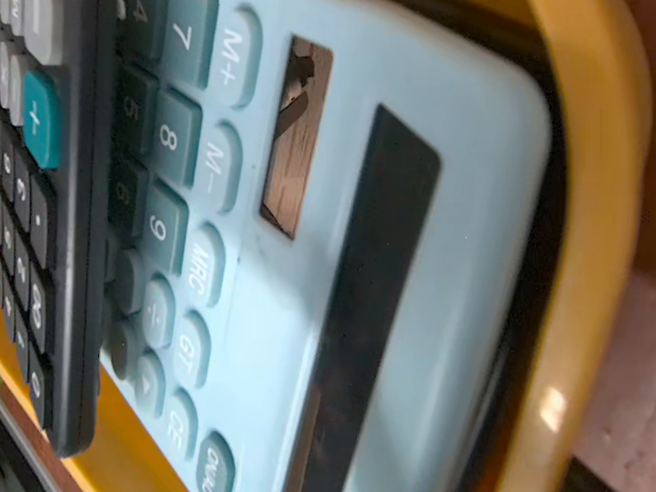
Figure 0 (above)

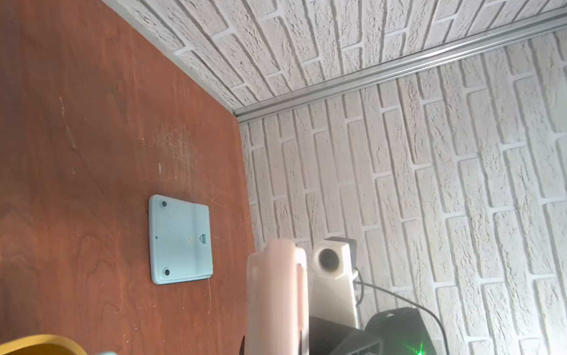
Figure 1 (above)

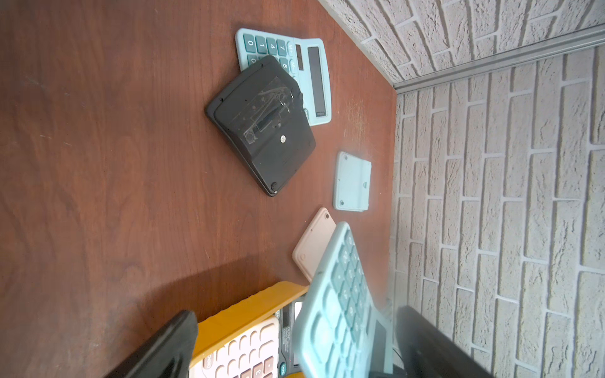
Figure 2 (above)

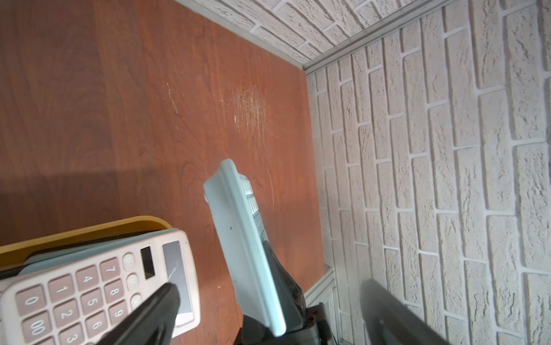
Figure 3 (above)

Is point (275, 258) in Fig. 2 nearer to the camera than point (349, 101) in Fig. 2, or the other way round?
point (275, 258) in Fig. 2
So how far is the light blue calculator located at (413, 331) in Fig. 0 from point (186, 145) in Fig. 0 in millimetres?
approx. 49 millimetres
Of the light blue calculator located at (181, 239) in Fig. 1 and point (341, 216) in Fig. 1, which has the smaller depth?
the light blue calculator located at (181, 239) in Fig. 1
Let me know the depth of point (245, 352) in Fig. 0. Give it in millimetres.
approx. 103 millimetres
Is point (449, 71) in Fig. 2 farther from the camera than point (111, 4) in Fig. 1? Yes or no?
yes
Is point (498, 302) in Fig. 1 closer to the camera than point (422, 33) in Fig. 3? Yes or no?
no
